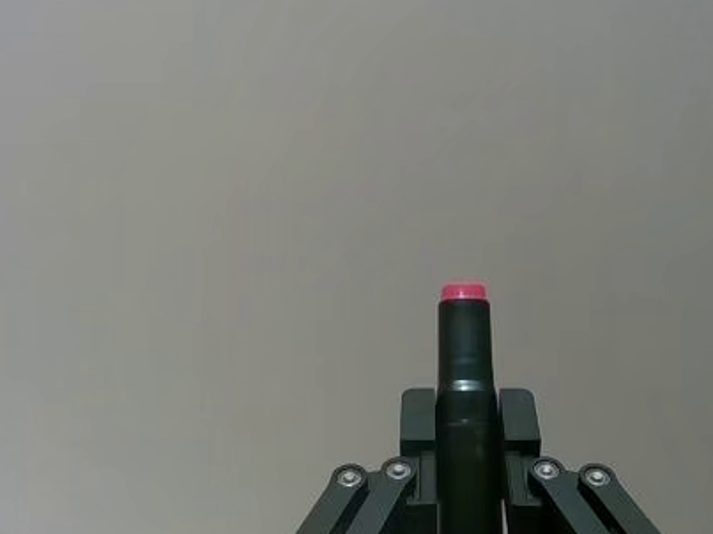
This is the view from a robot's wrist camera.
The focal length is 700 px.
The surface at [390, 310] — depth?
30.1 centimeters
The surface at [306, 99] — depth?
29.9 centimeters
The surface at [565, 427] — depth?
27.6 centimeters
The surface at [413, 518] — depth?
14.9 centimeters
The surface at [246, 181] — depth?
32.0 centimeters
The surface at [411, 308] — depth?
29.6 centimeters
